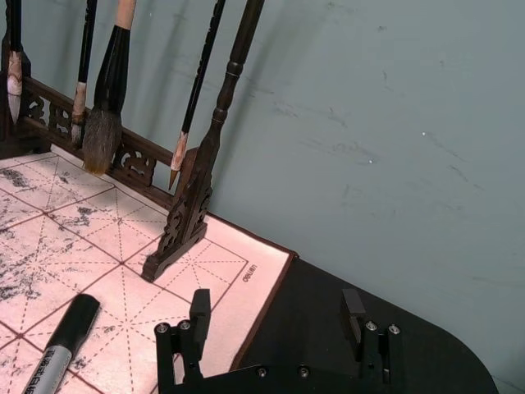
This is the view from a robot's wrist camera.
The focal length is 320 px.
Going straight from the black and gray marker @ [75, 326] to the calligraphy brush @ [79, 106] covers 8 in.
